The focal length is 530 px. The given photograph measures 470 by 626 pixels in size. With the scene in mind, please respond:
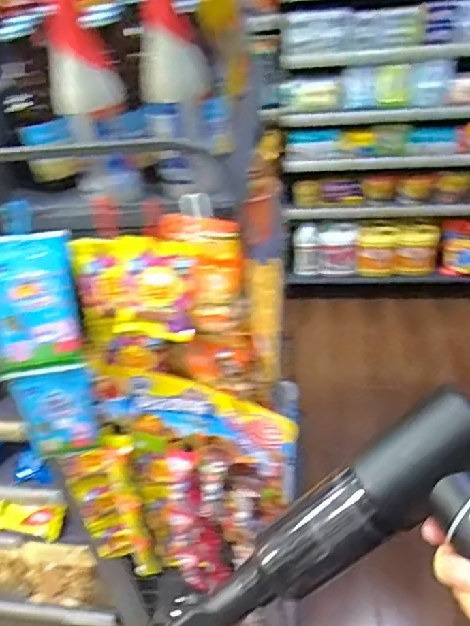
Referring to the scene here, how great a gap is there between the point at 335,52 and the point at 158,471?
144.5 cm

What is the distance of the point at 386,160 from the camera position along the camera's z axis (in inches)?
73.33

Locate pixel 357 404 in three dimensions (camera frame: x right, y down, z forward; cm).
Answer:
(40.8, 30.5, 177.7)

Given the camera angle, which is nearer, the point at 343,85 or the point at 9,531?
the point at 9,531

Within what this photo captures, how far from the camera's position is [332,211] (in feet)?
6.700

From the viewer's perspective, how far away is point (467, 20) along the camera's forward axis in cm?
134.2

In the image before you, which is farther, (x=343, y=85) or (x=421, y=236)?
(x=421, y=236)

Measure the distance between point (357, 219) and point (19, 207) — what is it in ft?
5.433

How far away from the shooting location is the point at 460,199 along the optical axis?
6.241ft

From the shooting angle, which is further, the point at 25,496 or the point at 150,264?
the point at 25,496

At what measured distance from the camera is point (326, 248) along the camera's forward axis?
7.022 ft

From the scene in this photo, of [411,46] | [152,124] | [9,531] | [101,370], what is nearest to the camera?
[152,124]

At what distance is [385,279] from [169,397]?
1.658 meters

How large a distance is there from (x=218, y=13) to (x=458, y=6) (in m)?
0.853

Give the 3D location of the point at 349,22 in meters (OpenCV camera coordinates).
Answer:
(0.324, -0.829, 1.561)

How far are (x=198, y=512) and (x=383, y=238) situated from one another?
1548mm

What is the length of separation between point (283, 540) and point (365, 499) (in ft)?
0.217

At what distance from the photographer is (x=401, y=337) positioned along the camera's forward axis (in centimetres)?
200.1

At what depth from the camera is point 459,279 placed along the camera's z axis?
206.5 centimetres

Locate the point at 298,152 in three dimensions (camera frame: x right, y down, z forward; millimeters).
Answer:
(233, -587, 1989)

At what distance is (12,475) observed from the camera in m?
1.027

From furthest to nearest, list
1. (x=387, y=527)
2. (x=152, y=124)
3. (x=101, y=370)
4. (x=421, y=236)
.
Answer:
(x=421, y=236) > (x=101, y=370) > (x=152, y=124) > (x=387, y=527)

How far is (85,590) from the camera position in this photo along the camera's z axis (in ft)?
3.859
